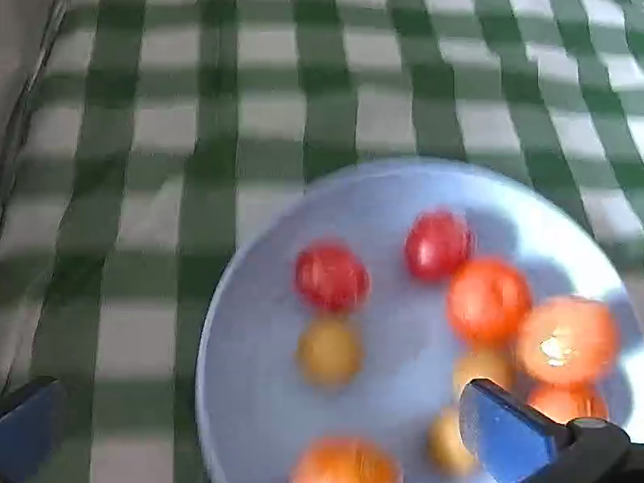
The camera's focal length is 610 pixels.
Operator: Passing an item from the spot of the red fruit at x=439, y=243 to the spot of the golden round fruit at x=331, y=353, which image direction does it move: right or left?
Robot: left
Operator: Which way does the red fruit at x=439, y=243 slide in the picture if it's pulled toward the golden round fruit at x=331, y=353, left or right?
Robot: left
